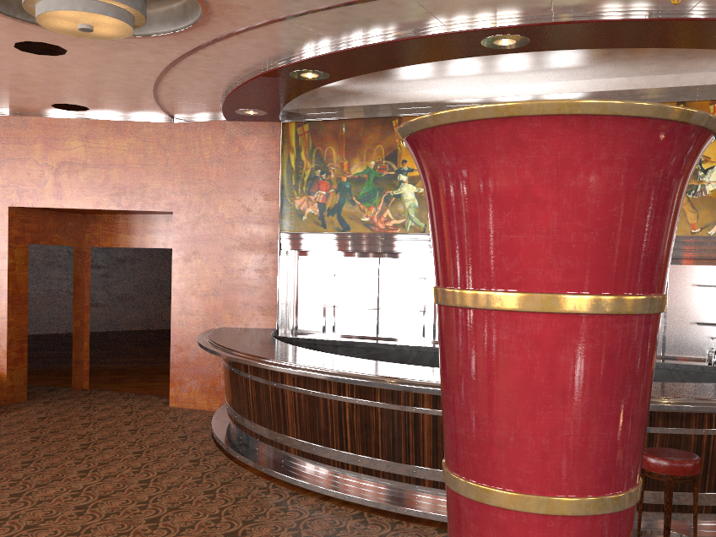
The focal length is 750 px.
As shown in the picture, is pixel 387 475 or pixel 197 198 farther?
pixel 197 198

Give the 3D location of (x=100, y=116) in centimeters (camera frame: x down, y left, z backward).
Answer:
(-187, 318, -926)

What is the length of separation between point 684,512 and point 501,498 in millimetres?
4882

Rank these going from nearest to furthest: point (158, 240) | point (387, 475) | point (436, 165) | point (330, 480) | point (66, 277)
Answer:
point (436, 165), point (387, 475), point (330, 480), point (158, 240), point (66, 277)

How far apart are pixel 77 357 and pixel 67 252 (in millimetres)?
9034

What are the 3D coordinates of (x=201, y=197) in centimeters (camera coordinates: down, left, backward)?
(-88, 193, -921)

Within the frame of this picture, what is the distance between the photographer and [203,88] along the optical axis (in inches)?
302

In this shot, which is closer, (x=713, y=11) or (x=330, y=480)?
(x=713, y=11)

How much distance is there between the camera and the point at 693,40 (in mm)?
5532

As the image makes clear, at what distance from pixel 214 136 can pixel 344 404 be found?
15.0ft

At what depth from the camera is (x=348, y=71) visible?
6614mm

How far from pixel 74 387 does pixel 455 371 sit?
10.3m

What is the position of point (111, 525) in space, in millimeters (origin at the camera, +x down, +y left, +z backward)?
(1782, 1712, -5110)

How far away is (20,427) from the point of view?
7958 mm

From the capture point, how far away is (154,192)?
934cm

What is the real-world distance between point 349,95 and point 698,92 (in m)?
3.68

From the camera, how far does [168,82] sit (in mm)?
7451

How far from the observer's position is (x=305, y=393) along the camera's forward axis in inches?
240

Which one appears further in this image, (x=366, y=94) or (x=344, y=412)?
(x=366, y=94)

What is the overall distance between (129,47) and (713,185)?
18.3 ft

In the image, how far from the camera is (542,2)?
4.99m

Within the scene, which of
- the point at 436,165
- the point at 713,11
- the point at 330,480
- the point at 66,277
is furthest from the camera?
the point at 66,277

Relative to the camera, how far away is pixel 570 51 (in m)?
6.81
